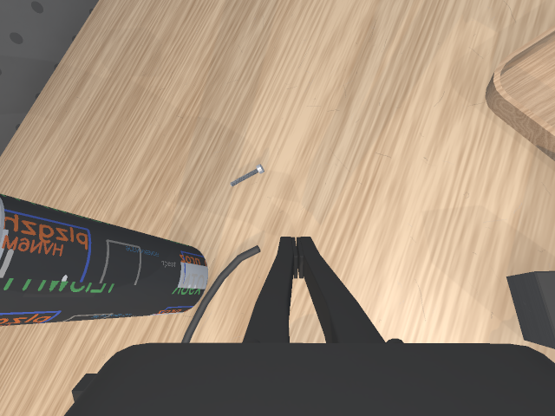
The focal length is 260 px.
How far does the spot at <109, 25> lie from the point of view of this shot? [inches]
The camera is 16.1 inches from the spot at <109, 25>.
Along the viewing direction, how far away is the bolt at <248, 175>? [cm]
About 21.7 centimeters.
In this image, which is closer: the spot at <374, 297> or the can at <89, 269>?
The can at <89, 269> is nearer the lens.
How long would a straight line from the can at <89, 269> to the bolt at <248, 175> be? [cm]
roughly 12.7 centimeters
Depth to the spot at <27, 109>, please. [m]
It's roughly 0.416 meters from the lens.
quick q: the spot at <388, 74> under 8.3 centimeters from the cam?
no
